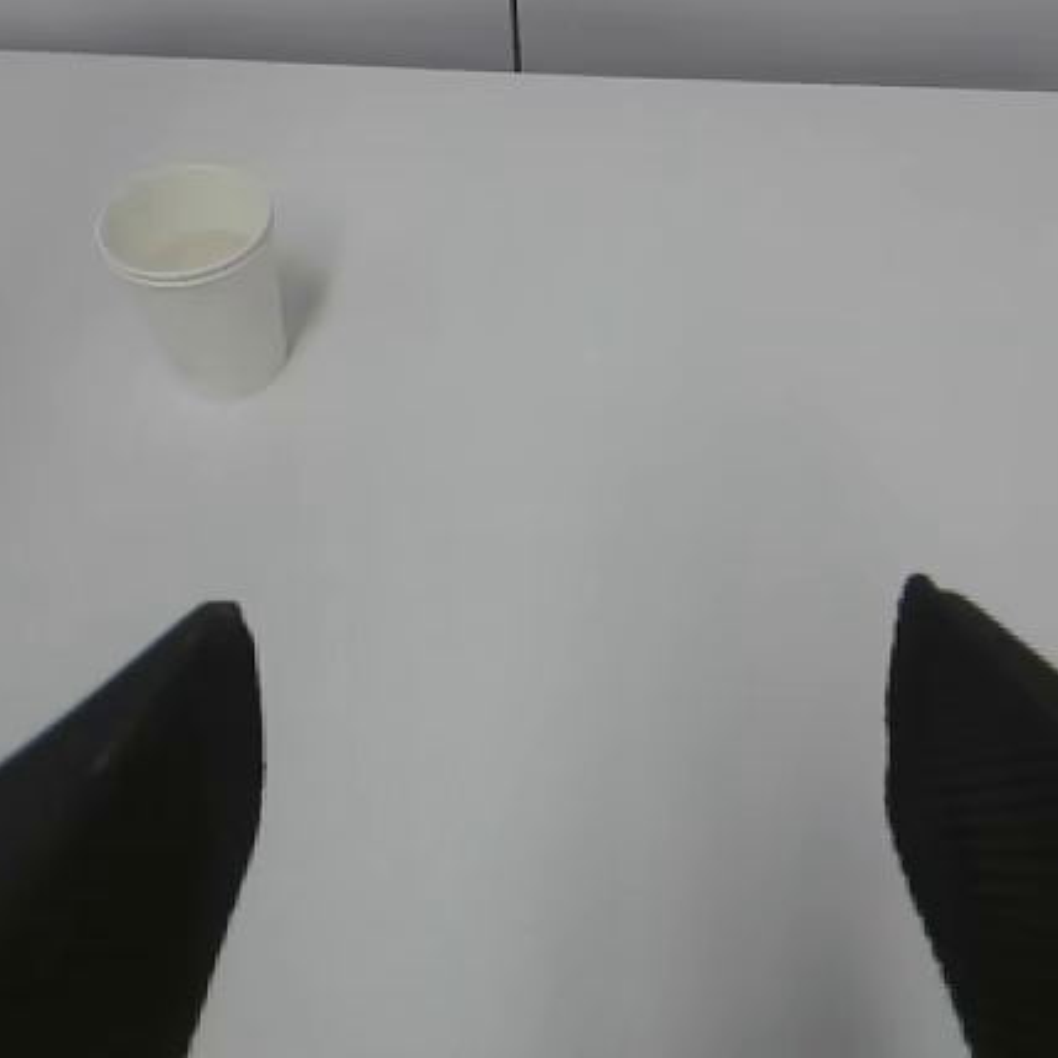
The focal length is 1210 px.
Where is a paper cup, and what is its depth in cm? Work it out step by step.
Location: (184, 231)
Opposite edges: (154, 173), (278, 372)
Size in the image = √((278 - 154)² + (372 - 173)²) = 234 px
Real size ≈ 10.3 cm
Distance = focal length · real size / size in the image = 1210 · 10.3 / 234 = 53.3 cm
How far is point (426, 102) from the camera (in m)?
0.724
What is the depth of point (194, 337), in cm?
52.6
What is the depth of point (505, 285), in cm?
61.8
